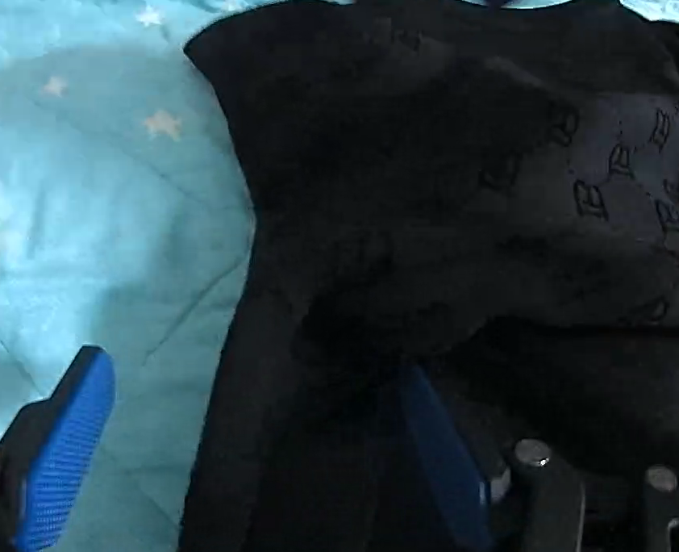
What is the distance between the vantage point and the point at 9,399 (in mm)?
143

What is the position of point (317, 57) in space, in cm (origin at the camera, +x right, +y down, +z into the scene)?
(-0.8, -9.4, 20.1)

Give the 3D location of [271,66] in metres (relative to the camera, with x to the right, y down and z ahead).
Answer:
(-0.028, -0.090, 0.200)

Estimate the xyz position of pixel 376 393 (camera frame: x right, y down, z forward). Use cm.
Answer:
(1.1, 3.4, 14.1)

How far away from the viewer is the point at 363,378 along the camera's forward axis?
14.2 cm

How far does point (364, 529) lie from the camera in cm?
12.0

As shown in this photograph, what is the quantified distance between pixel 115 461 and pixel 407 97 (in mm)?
168

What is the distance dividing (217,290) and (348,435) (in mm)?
71

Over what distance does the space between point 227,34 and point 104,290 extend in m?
0.14

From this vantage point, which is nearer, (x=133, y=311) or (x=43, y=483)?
(x=43, y=483)

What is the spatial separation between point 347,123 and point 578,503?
0.15 metres

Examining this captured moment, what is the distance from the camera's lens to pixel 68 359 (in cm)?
15.3

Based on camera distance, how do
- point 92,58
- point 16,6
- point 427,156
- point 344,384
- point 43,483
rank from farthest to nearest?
point 16,6
point 92,58
point 427,156
point 344,384
point 43,483

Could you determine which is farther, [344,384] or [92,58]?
[92,58]

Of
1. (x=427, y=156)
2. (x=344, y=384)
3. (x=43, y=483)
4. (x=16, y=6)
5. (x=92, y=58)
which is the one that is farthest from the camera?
(x=16, y=6)

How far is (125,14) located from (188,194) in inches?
13.59

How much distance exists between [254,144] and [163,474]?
0.12 metres

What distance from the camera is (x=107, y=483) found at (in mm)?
131

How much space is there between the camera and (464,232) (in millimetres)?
155

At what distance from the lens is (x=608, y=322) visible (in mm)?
142

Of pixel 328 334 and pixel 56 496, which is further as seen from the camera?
pixel 328 334

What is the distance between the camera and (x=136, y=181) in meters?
0.20

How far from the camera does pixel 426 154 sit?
173mm
